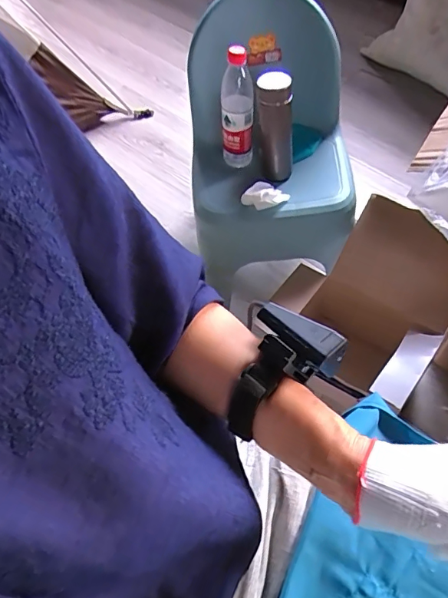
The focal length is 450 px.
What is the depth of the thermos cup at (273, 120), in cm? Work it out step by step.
Edge pixels: (273, 70), (273, 184)
Actual size ≈ 22.0 cm
Size in the image = 184 - 70 = 114 px
Distance from the camera = focal length · actual size / size in the image = 450 · 22.0 / 114 = 86.8 cm
